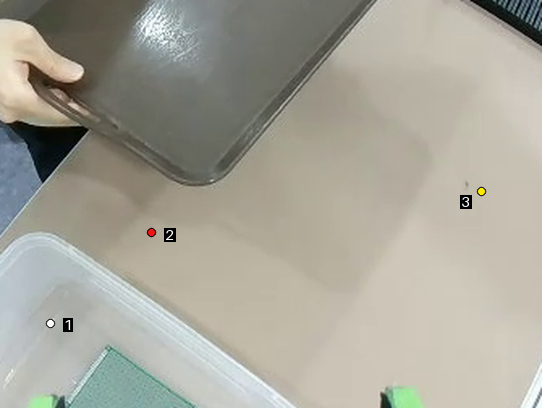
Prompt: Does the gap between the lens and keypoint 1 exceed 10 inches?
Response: yes

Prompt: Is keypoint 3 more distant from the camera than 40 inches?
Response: no

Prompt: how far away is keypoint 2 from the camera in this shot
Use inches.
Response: ~24.5 inches

